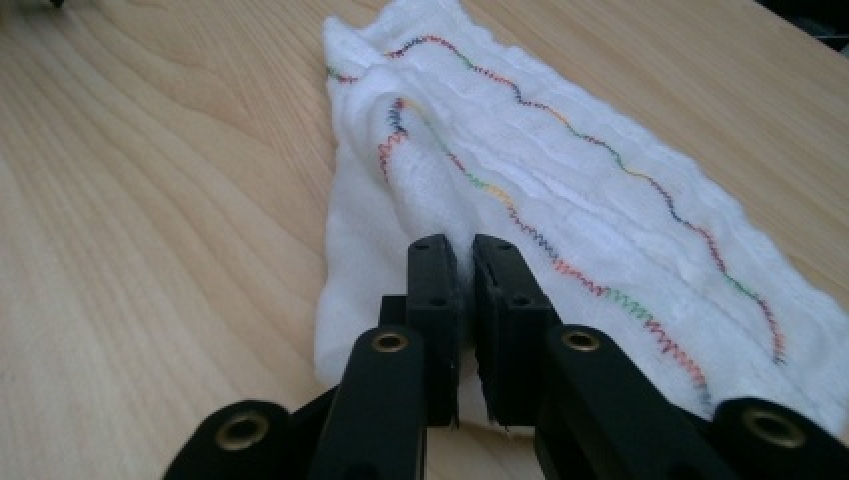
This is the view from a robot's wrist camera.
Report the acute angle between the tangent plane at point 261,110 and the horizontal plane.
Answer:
0 deg
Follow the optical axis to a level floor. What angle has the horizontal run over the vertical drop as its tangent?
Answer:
31 deg
